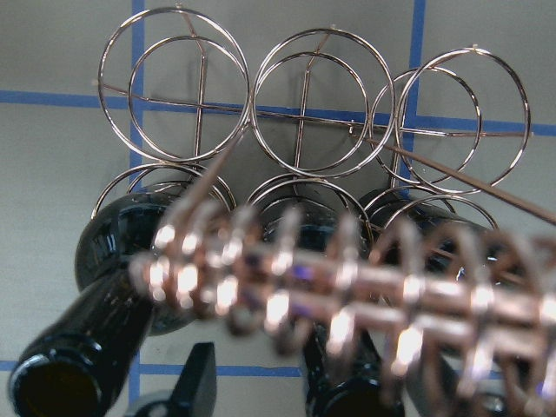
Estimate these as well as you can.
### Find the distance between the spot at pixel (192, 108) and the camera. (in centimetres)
34.1 cm

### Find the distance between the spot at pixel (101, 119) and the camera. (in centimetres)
33.8 cm

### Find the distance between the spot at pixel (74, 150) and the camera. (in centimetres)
34.0 cm

